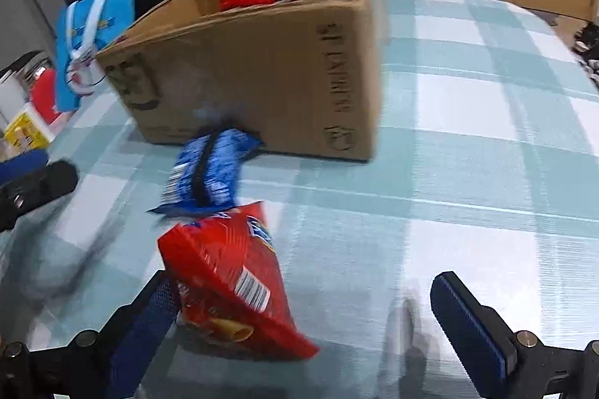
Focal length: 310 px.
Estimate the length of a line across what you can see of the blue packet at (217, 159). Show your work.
True size ≈ 6.7 cm
Edge pixels: (189, 214), (233, 128)
Size in pixels = √((233 − 189)² + (214 − 128)²) = 97 px
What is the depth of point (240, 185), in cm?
22.2
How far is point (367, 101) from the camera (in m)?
0.167
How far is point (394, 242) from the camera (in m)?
0.170
